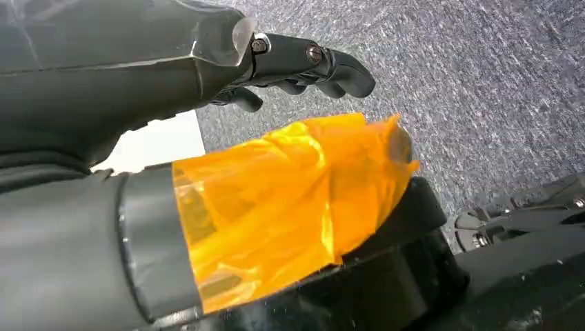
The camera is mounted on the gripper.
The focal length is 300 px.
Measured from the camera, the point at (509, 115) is 464mm away.
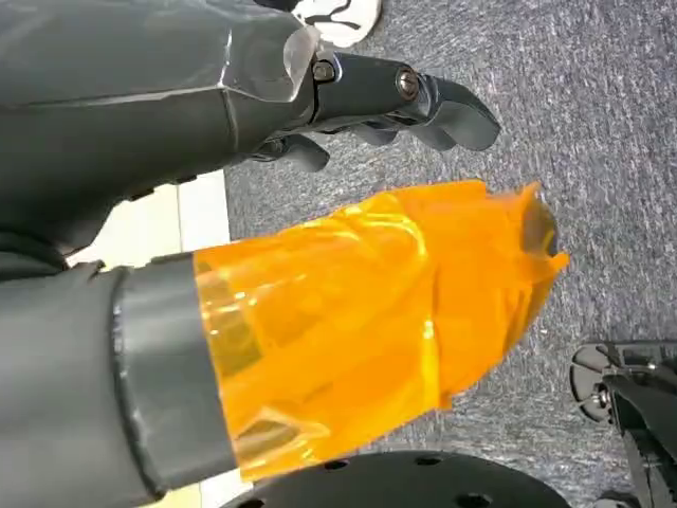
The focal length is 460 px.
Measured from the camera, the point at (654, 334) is 465mm away.
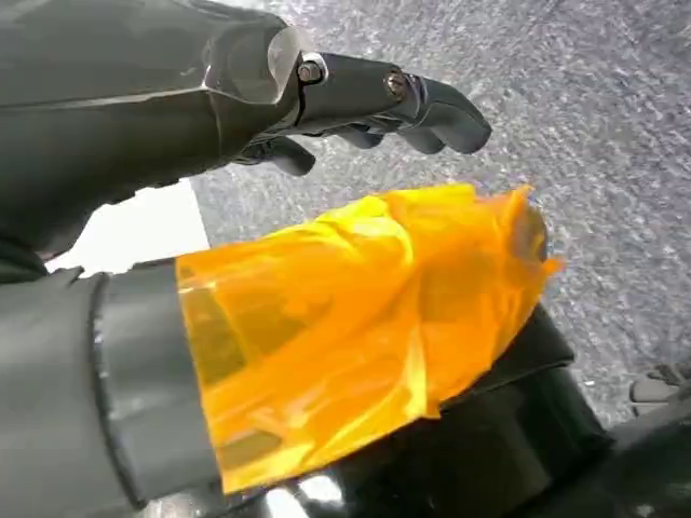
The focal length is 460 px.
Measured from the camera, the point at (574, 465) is 74mm away.
